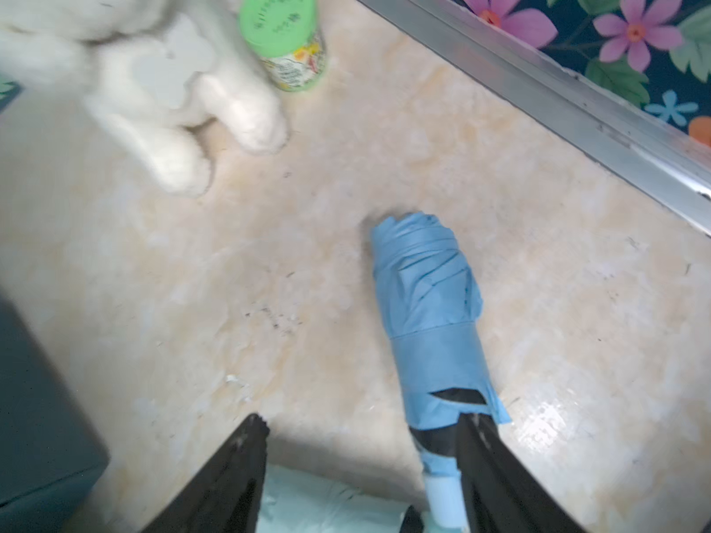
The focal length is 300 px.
From the viewpoint of this photo, the small round green-lidded jar @ <279, 27> is 24.3 cm away.
When the point at <462, 406> and the white plush dog @ <133, 69> are compared by camera distance, the farther is the white plush dog @ <133, 69>.
The camera depth at the point at <534, 278> is 22.0 cm.
Depth-wise, of the point at <583, 240> and the point at <437, 145>, the nearer is the point at <583, 240>.
The camera's distance to the point at <423, 276> comes out to 17.8 cm.
The distance of the point at <323, 423> from the point at <462, 406> is about 10.7 cm.
Looking through the camera, the point at <323, 423> is about 22.3 cm away.
From the lens, the point at <664, 324> is about 20.2 cm away.
